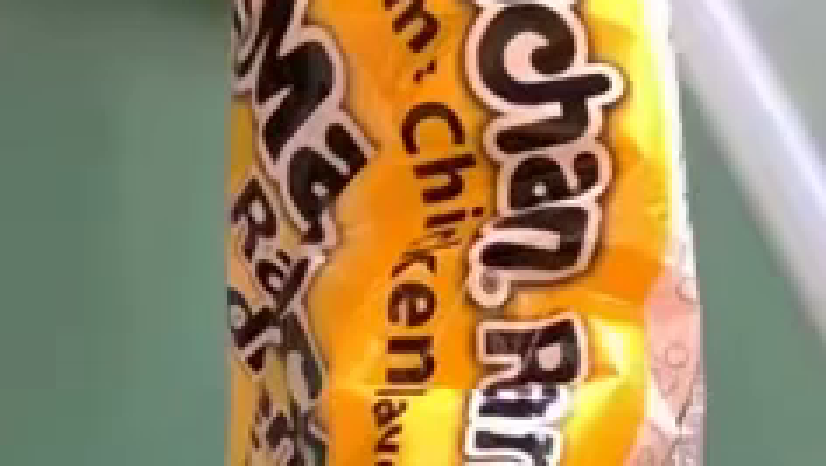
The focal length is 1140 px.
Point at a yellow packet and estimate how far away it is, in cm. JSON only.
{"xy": [467, 313], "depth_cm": 9.6}
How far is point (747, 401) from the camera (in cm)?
26.1
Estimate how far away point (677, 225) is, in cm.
10.0
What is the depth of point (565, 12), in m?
0.099
